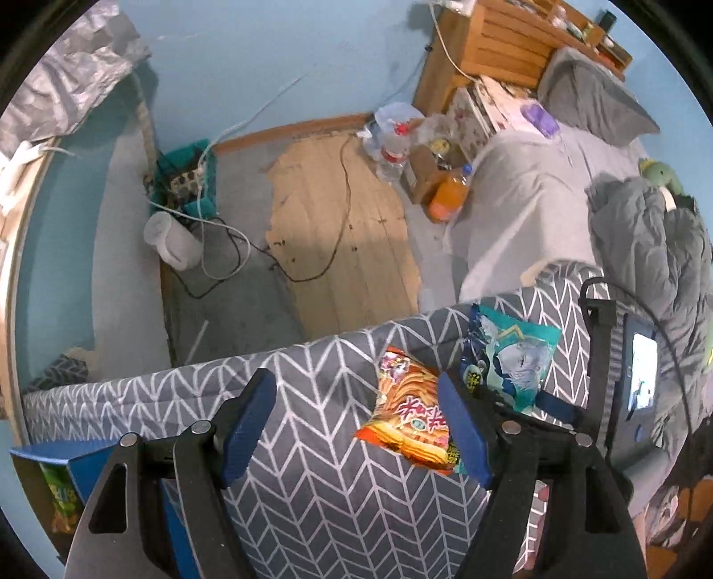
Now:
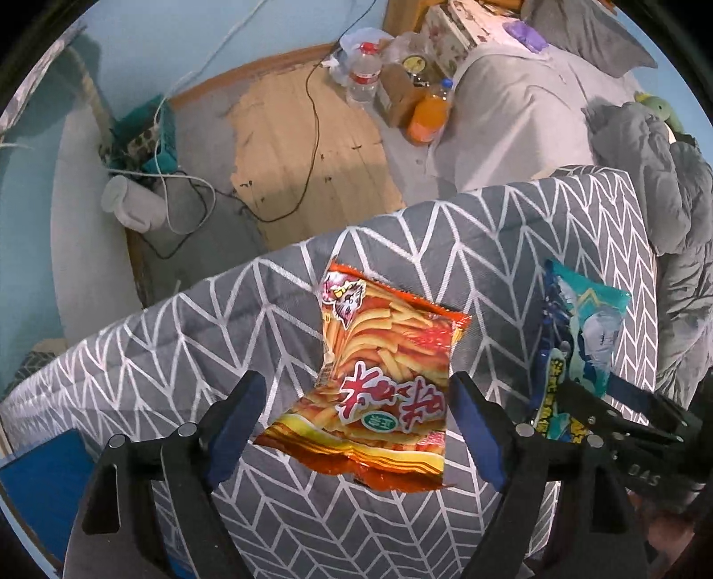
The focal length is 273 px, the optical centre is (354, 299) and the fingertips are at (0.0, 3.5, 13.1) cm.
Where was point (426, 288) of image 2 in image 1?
[438, 363]
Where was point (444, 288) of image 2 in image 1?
[449, 364]
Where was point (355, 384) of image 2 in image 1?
[408, 405]
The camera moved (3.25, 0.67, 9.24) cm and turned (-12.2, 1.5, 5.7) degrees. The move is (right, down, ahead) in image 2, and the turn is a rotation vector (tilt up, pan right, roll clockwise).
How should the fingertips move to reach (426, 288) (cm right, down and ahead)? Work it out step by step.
Match in image 1: (438, 363)
Lens distortion: small
With the camera's turn undone = (438, 363) rotated by (12.2, -1.5, -5.7) degrees = (431, 296)
Parallax in y = 296 - 288 = 8 px, too small to triangulate
Estimated depth: about 14.0 cm
Right of the camera = (x - centre x) * depth / focal length = (426 - 354) * 14.0 / 273 = 3.7 cm
Down from the camera = (y - centre y) * depth / focal length = (288 - 299) * 14.0 / 273 = -0.6 cm
Offset = (right, down, depth) - fingertips = (3.7, -0.6, 14.0) - (0.0, 3.5, 13.1) = (3.7, -4.1, 0.9) cm
Between the fingers? no
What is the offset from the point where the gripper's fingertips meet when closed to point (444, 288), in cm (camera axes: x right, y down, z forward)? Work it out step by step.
Match in image 1: (449, 364)
Lens distortion: small
With the camera's turn undone = (449, 364) rotated by (12.2, -1.5, -5.7) degrees = (442, 295)
Parallax in y = 295 - 288 = 7 px, too small to triangulate
Estimated depth: about 14.1 cm
Right of the camera: about 4.9 cm
Down from the camera: about -0.6 cm
Offset = (right, down, depth) - fingertips = (4.9, -0.6, 14.1) - (0.0, 3.5, 13.1) = (4.9, -4.1, 1.0) cm
Between the fingers? no
